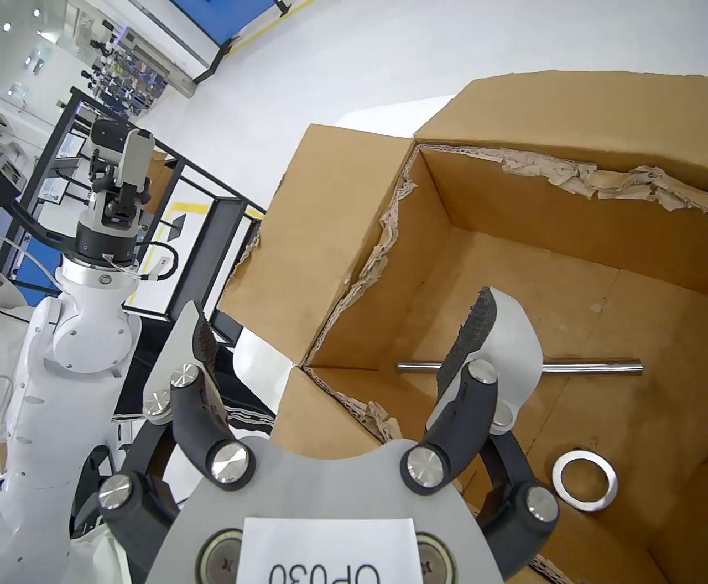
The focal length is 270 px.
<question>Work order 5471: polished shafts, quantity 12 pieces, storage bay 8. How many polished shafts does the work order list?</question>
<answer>The work order lists 12 pieces.</answer>
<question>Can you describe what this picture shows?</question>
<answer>A robot gripper is held over an open cardboard box containing a metal rod and a ring, with a white robot arm and a bright workspace in the background.</answer>
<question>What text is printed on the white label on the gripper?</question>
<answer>OP030, seen upside down</answer>
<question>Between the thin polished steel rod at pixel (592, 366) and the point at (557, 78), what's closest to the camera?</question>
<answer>point at (557, 78)</answer>
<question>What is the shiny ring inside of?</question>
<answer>An open cardboard box</answer>
